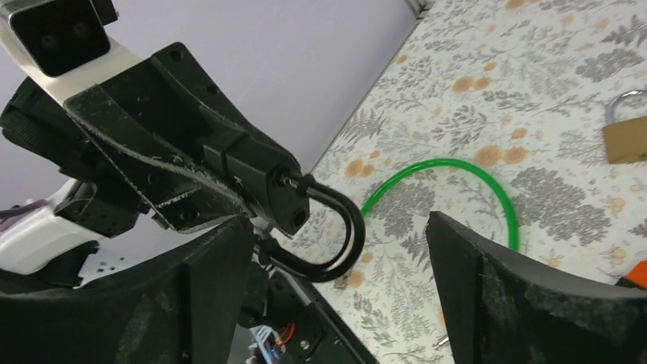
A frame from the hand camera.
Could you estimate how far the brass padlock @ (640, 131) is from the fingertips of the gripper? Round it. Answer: About 42cm from the brass padlock @ (640, 131).
